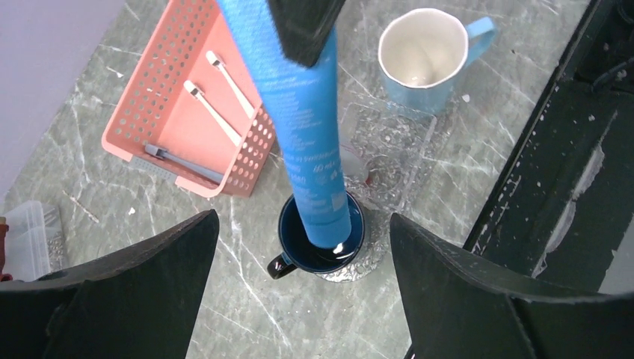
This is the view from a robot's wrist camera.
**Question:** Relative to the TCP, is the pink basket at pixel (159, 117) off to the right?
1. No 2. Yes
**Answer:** 1.

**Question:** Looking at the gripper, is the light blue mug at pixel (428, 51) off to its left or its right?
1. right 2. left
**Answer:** 1.

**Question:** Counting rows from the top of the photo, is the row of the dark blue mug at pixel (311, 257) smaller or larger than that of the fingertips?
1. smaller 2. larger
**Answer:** 2.

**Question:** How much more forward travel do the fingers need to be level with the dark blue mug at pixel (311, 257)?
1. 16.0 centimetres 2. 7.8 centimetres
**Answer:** 2.

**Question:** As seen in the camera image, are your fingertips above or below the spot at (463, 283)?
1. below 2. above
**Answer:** 2.

